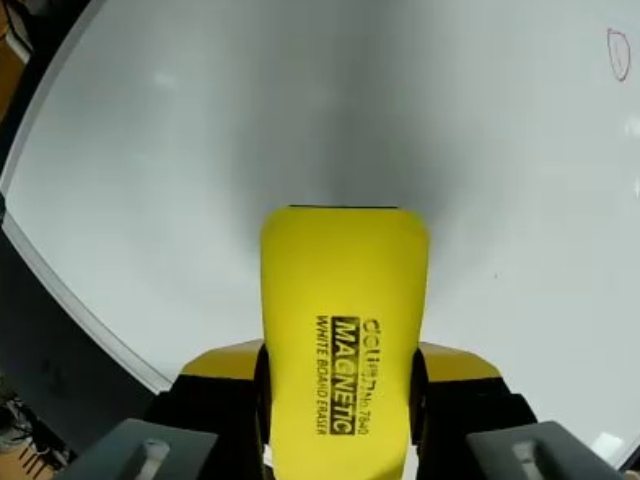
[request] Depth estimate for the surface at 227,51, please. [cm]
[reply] It's about 15.4 centimetres away.
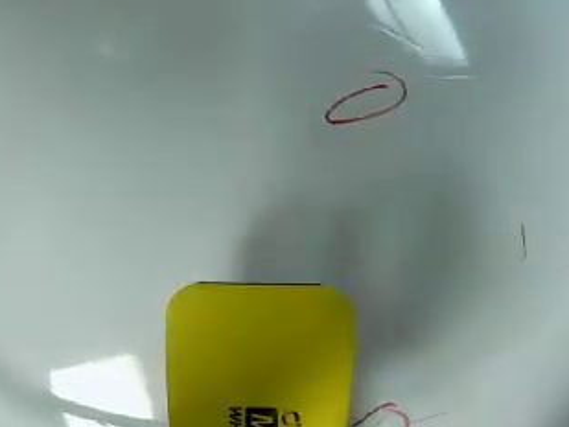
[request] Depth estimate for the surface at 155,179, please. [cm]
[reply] It's about 15.9 centimetres away.
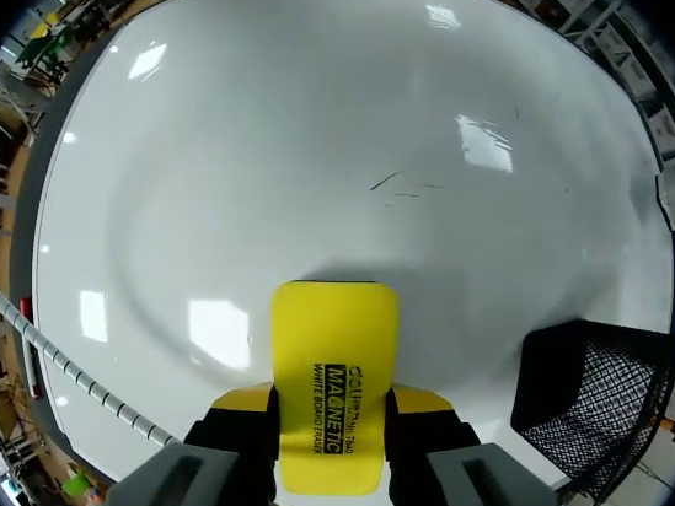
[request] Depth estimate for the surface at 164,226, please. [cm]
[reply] It's about 12.9 centimetres away.
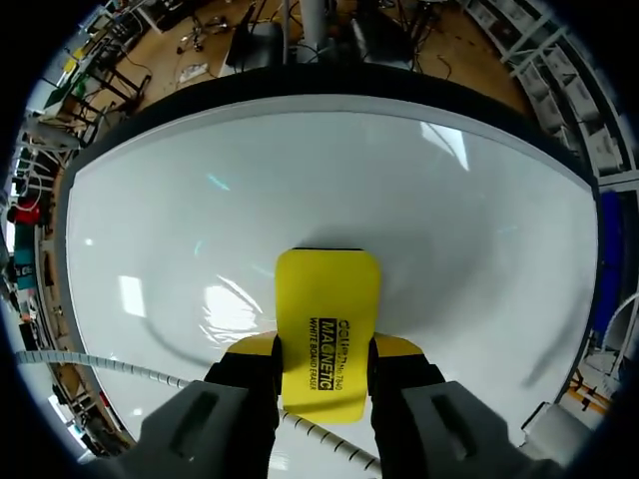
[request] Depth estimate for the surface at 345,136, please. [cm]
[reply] It's about 12.0 centimetres away.
